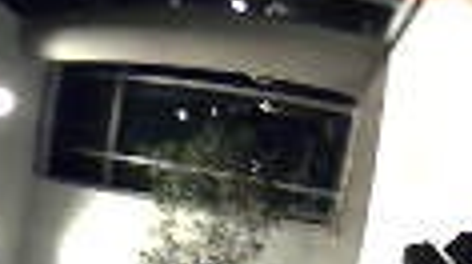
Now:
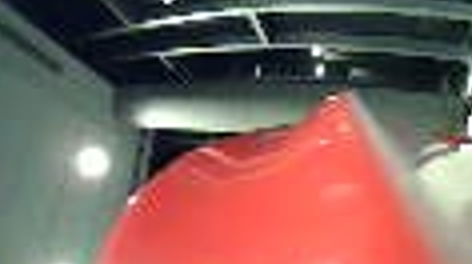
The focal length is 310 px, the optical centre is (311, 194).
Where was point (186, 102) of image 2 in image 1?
[97, 32]
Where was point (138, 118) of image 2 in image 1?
[45, 50]
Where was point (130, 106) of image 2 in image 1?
[36, 37]
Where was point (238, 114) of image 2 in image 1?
[152, 46]
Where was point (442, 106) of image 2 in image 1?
[364, 47]
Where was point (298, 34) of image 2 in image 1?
out of view
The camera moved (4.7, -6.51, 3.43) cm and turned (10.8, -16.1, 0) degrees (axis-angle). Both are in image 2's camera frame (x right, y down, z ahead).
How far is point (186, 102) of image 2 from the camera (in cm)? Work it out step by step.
In image 1: (97, 32)
Lens distortion: too large to triangulate
Depth ~ 279.8 cm
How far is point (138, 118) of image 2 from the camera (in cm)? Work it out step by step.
In image 1: (45, 50)
Lens distortion: too large to triangulate
Depth ~ 297.1 cm
